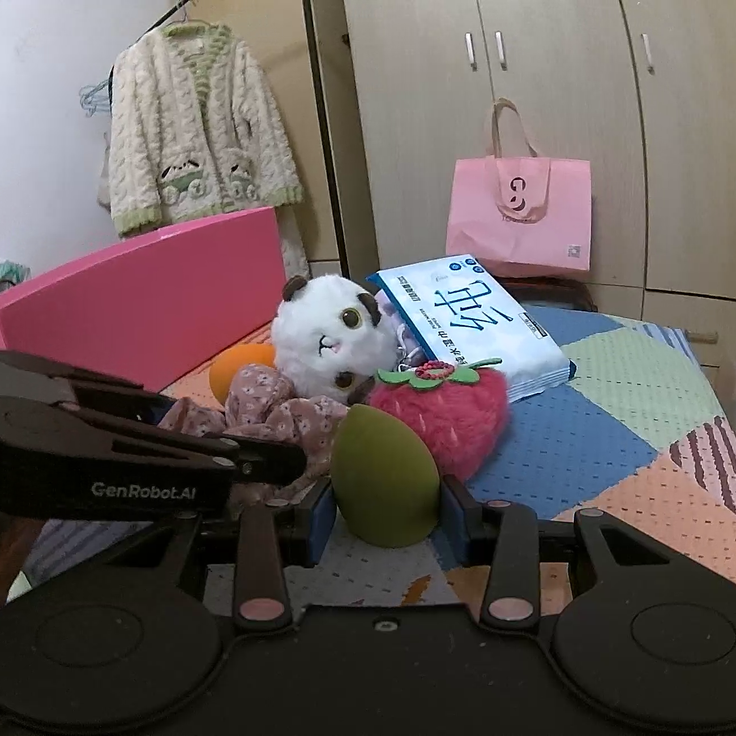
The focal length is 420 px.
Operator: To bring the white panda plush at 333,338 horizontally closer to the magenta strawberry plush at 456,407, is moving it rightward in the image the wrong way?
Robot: No
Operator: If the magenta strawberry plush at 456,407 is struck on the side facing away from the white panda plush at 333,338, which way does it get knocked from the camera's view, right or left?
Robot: Left
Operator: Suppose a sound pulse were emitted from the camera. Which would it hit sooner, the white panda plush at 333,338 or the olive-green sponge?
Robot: The olive-green sponge
